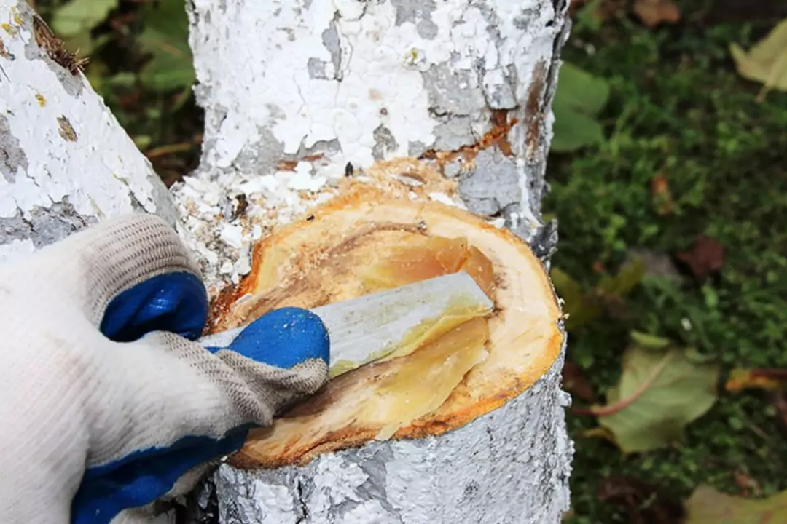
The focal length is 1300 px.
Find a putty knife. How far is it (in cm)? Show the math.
Position in the image: (383, 318)
Edge pixels: (202, 344), (484, 295)
Size in the image = sqrt((484 - 202)**2 + (344 - 295)**2) = 286 px
True size ~ 10.8 cm
Distance = focal length * true size / size in the image = 1300 * 10.8 / 286 = 49.1 cm
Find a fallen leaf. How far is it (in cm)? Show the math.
Position in the image: (656, 397)
Edge pixels: (611, 431), (708, 362)
Size in the image = sqrt((708 - 611)**2 + (431 - 362)**2) = 119 px
True size ~ 7.2 cm
Distance = focal length * true size / size in the image = 1300 * 7.2 / 119 = 78.7 cm
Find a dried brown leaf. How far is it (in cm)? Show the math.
Position in the image: (704, 257)
Edge pixels: (688, 266), (723, 246)
Size in the image = sqrt((723 - 688)**2 + (266 - 246)**2) = 40 px
True size ~ 2.7 cm
Distance = focal length * true size / size in the image = 1300 * 2.7 / 40 = 87.8 cm
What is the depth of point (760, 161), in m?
0.929
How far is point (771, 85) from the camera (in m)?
0.948
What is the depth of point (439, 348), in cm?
49.0
